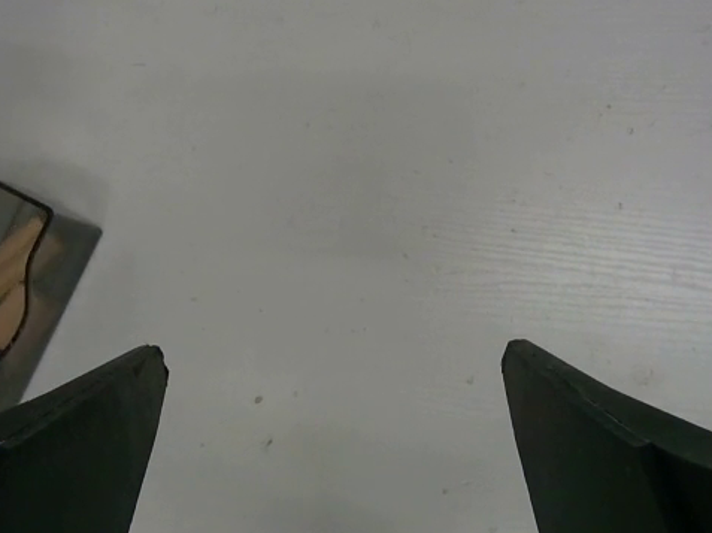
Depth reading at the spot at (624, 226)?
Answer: 0.328 metres
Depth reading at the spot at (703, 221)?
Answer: 0.319 metres
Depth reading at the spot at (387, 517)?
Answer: 0.333 metres
